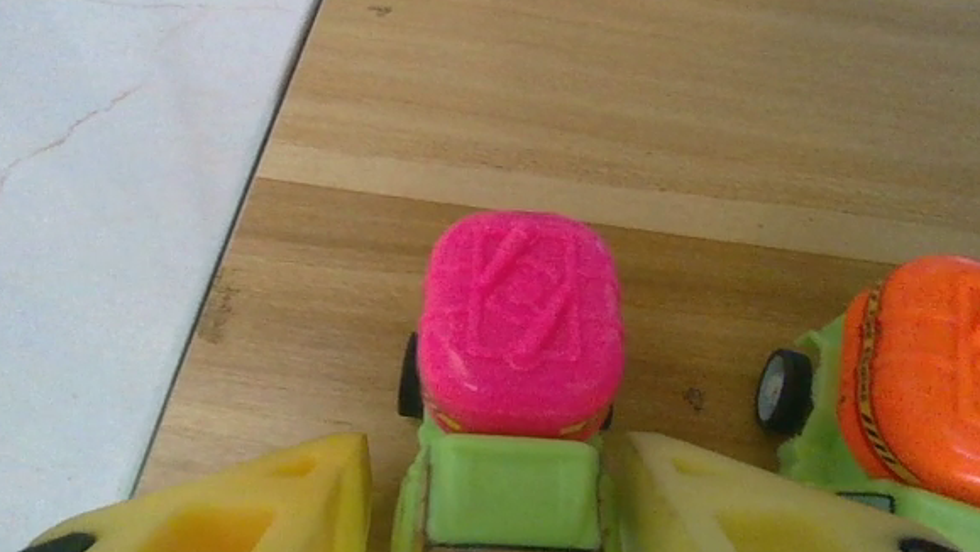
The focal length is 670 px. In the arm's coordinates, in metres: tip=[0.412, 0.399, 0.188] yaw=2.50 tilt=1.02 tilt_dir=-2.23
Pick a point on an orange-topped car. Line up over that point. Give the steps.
Orange-topped car: at (938, 390)
Spot straight below the gripper: (495, 466)
Error right in the image ≈ 0.049 m
Error up in the image ≈ 0.003 m
Image right, in the arm's axes = (cos(yaw), sin(yaw)) = (cos(2.50), sin(2.50)) = (-0.801, 0.598)
Image up, in the arm's axes = (-sin(yaw), cos(yaw)) = (-0.598, -0.801)
Move = error right × image right + error up × image up = 0.049 × (-0.801, 0.598) + 0.003 × (-0.598, -0.801) = (-0.041, 0.027) m
Goal = tip + move = (0.412, 0.399) + (-0.041, 0.027) = (0.371, 0.426) m
Length of the move = √((-0.041)² + 0.027²) = 0.049 m
Already lined up (within 0.02 m)? 0.049 ≥ 0.02, so no
